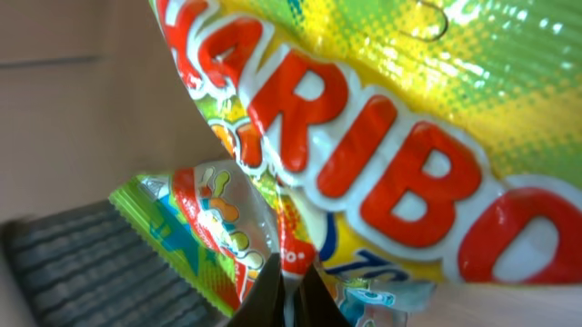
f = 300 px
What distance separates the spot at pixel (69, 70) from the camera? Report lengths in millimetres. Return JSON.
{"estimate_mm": 838}

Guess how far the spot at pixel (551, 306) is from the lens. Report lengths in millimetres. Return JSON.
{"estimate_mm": 141}

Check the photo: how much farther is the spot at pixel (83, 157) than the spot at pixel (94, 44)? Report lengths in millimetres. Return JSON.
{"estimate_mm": 217}

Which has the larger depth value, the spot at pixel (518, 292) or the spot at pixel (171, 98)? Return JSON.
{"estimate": "spot at pixel (171, 98)"}

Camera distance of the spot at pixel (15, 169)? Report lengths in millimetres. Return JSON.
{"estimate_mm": 749}

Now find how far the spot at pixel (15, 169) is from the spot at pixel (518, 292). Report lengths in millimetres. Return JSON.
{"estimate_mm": 1016}

